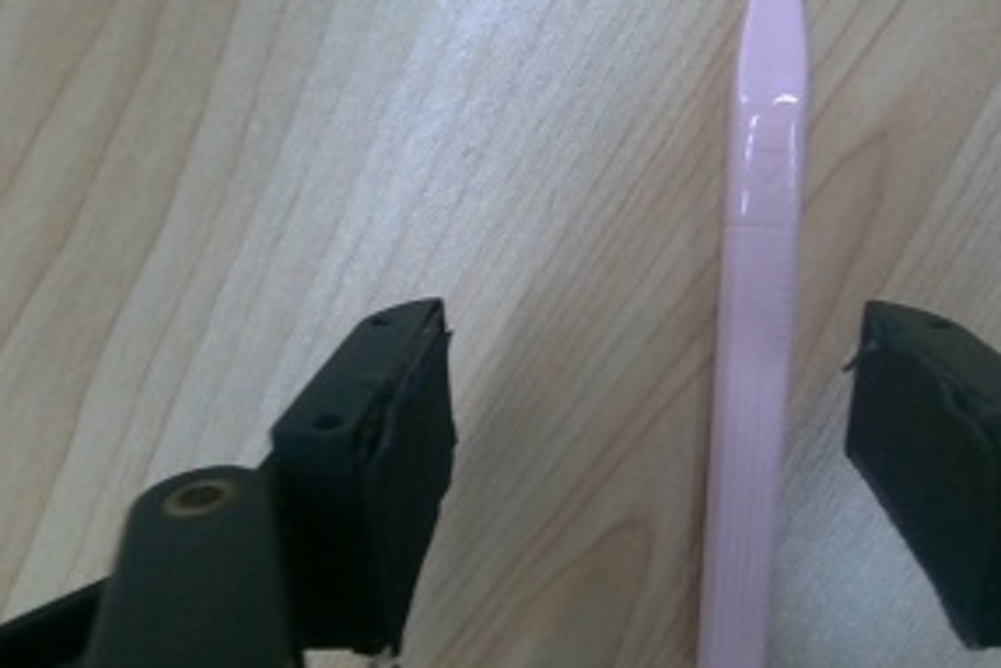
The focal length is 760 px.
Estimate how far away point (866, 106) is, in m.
0.129
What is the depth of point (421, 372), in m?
0.091
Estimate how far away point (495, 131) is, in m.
0.131
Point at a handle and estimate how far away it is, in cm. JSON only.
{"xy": [747, 382], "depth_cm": 13.0}
